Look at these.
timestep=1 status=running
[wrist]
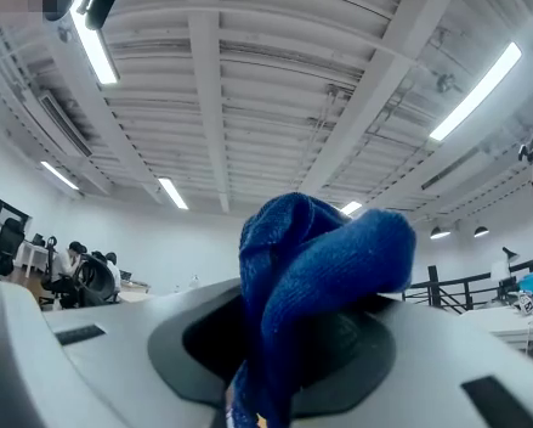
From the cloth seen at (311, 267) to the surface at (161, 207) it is 15 ft.
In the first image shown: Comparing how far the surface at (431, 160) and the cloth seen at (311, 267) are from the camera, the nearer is the cloth seen at (311, 267).
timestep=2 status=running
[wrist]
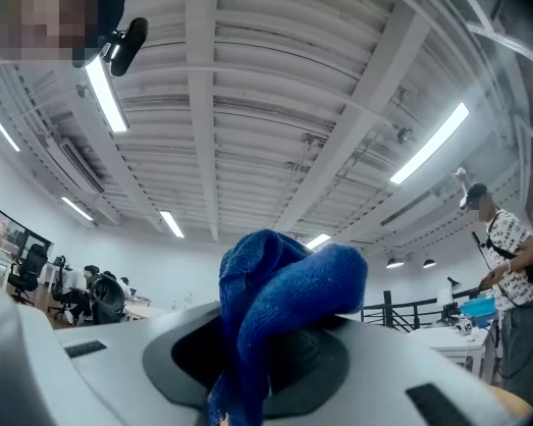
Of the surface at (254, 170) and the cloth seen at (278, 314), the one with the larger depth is the surface at (254, 170).
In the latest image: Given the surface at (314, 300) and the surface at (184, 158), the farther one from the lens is the surface at (184, 158).
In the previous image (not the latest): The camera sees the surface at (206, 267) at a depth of 12 ft.
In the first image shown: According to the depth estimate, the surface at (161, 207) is 13 ft from the camera.
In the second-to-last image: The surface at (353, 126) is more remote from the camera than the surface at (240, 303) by 5 ft.
